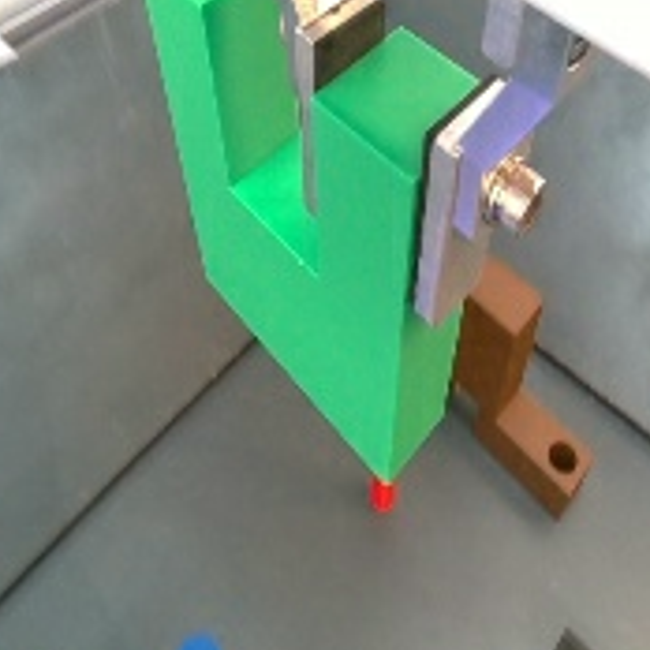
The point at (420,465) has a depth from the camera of 0.412 metres.
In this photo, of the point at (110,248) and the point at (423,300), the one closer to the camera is the point at (423,300).
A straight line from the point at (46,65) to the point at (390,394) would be 0.331 metres long.
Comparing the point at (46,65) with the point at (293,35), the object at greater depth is the point at (46,65).
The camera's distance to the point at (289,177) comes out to 0.197 metres.
